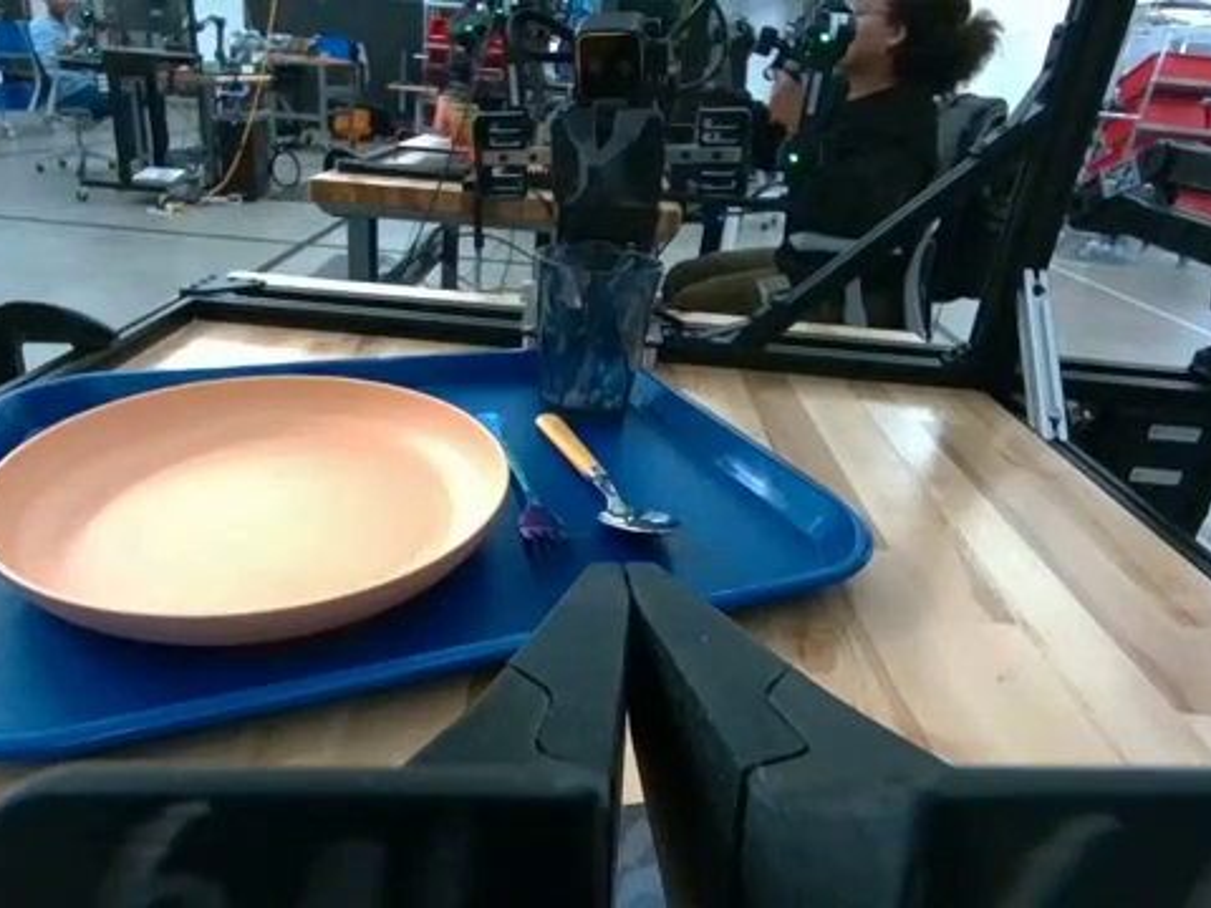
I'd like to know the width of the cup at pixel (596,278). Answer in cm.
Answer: 7.9 cm.
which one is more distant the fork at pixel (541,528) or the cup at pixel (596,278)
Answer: The cup.
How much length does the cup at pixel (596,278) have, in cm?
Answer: 12.0 cm.
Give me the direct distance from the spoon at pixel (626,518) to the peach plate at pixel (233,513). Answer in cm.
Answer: 21.4 cm.
